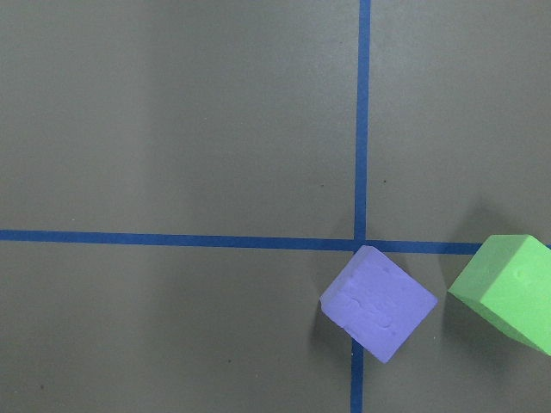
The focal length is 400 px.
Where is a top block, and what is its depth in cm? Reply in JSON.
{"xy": [374, 300], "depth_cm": 28.6}
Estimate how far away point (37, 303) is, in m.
0.365
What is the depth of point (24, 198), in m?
0.373
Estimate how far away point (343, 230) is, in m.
0.350
